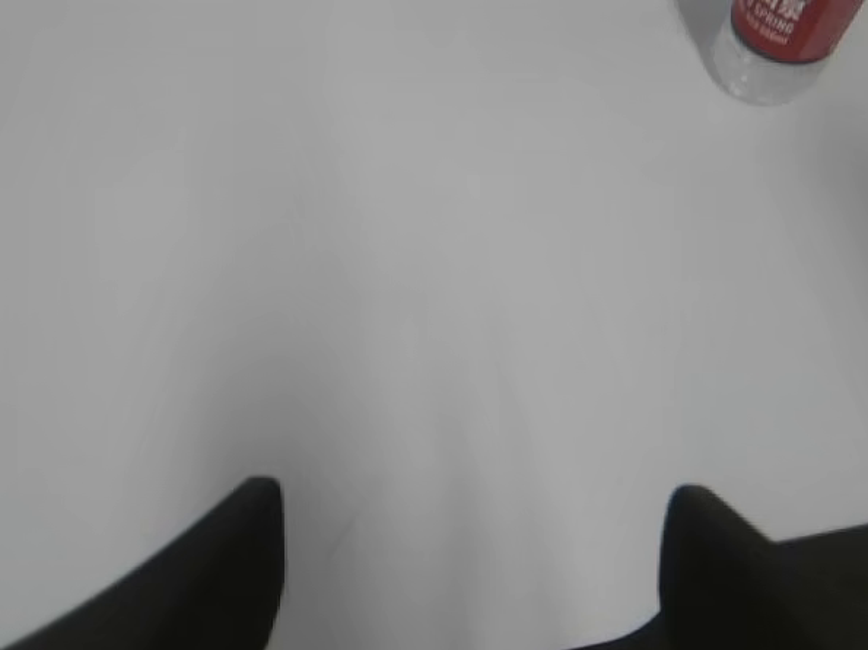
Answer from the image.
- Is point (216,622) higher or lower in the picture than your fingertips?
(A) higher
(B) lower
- (B)
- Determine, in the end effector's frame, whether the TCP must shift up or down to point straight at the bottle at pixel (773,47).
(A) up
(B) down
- (A)
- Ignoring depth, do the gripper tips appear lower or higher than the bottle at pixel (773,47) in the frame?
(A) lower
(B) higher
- (A)
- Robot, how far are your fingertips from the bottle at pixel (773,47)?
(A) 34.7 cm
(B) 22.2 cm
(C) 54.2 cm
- (A)
